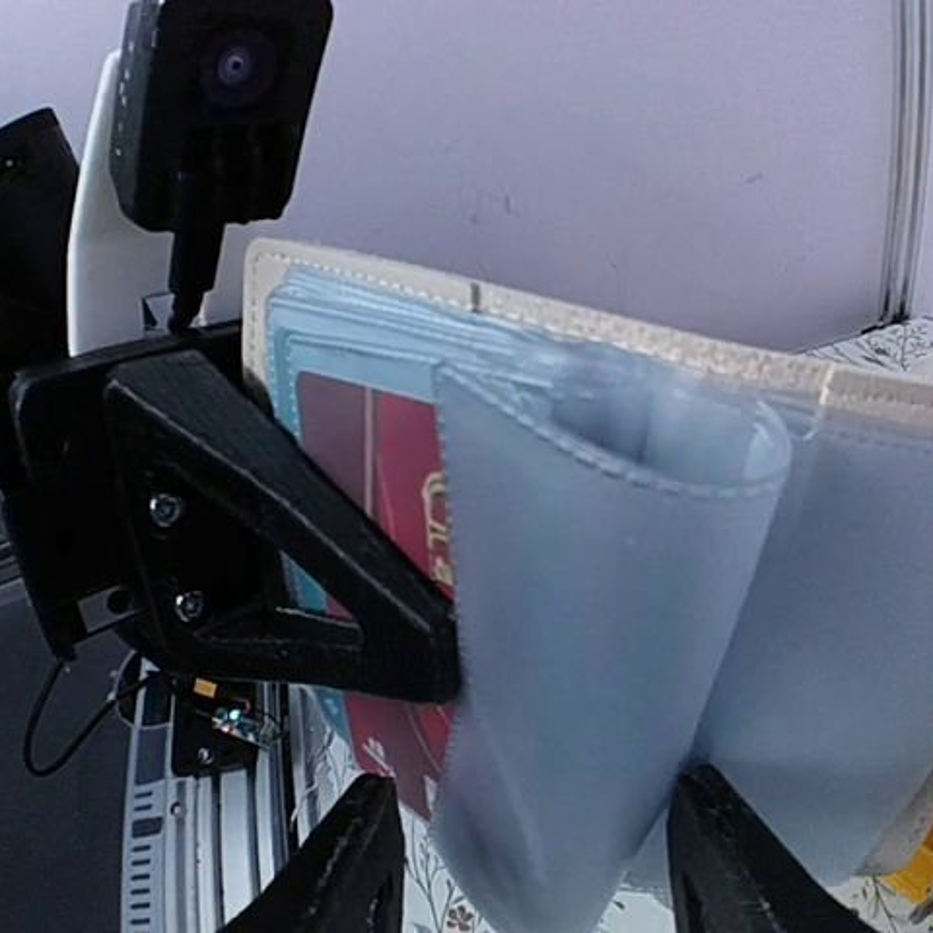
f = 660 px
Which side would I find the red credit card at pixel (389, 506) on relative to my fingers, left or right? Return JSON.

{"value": "left"}

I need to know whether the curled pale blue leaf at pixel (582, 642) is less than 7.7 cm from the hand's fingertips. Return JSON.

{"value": true}

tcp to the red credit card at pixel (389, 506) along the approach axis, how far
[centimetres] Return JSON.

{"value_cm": 1.6}

